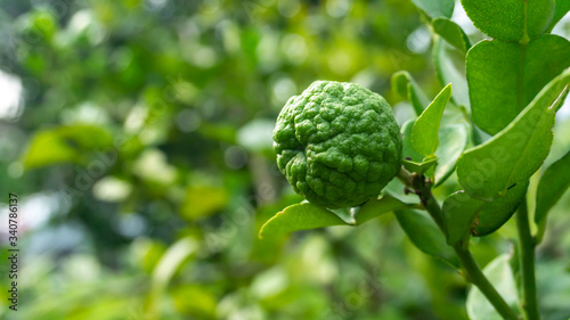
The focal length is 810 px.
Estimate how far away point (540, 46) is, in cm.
29.5
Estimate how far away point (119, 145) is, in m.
0.685
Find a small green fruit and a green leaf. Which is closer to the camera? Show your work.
Small green fruit: pixel (338, 144), depth: about 30.1 cm
Green leaf: pixel (65, 145), depth: about 68.3 cm
Comparison: 30.1 < 68.3
Closer to the camera: small green fruit
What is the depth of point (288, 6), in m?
0.931
